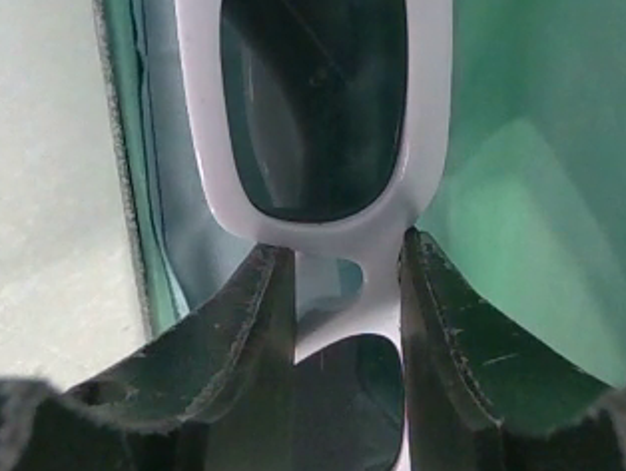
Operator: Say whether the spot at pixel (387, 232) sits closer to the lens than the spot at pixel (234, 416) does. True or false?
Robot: false
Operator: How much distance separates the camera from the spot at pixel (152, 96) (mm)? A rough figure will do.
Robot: 144 millimeters
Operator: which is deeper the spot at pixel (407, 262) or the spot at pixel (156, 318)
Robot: the spot at pixel (156, 318)
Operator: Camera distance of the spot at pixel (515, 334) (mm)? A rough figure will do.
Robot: 95 millimeters
